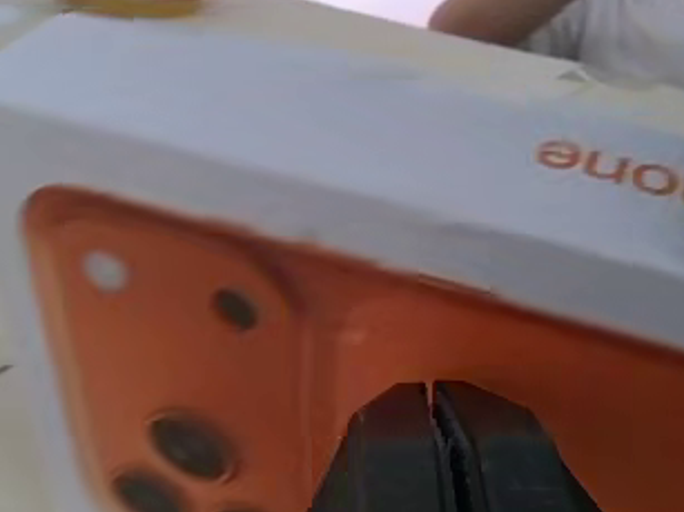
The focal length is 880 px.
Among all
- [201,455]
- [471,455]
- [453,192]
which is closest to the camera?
[471,455]

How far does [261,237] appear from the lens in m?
0.11

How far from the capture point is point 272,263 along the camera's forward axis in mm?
112

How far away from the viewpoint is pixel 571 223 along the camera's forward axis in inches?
3.82

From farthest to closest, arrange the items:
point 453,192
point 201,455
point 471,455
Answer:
1. point 201,455
2. point 453,192
3. point 471,455

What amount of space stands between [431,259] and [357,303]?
0.041ft

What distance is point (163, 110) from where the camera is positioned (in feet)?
0.38

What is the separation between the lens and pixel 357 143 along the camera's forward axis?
0.364ft

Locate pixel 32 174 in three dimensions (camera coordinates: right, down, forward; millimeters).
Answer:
(-42, -11, 122)

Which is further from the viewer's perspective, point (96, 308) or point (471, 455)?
point (96, 308)

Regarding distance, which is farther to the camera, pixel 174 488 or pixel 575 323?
pixel 174 488

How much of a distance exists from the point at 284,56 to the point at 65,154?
1.35 inches

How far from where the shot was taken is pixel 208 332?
0.403ft

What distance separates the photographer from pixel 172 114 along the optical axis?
0.378 ft

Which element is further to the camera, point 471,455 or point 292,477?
point 292,477

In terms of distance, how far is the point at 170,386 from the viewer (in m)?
0.13

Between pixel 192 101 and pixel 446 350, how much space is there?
4.7 cm

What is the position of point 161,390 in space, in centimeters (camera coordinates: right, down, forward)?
(-2.7, 2.1, 13.3)

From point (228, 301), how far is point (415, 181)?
32 millimetres

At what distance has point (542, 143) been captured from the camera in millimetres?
111

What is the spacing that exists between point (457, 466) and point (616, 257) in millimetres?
32

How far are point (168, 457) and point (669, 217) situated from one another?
8.6cm

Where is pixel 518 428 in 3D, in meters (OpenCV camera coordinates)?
(0.016, 0.016, 0.080)
